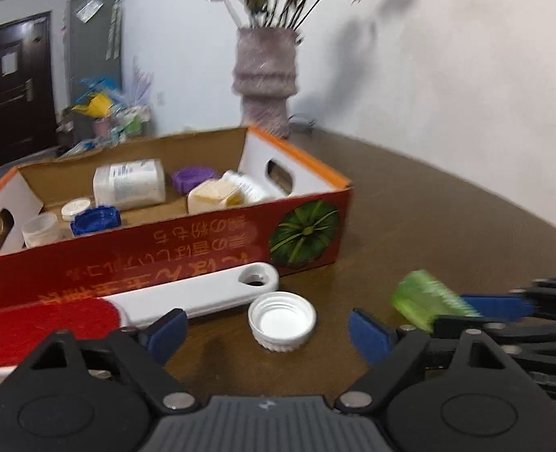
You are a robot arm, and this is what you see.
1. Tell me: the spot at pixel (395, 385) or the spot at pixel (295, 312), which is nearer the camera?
It's the spot at pixel (395, 385).
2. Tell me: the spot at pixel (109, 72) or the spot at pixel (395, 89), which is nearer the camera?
It's the spot at pixel (395, 89).
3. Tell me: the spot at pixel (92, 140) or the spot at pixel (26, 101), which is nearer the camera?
It's the spot at pixel (92, 140).
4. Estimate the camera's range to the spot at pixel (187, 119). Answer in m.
It's 1.43 m away.
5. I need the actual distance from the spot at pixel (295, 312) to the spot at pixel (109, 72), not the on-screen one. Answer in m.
It's about 3.04 m.
